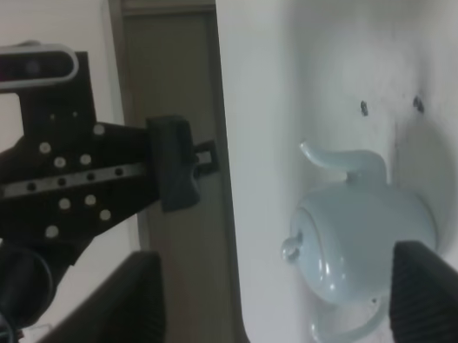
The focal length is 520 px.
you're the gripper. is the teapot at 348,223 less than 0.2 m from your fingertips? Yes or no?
Yes.
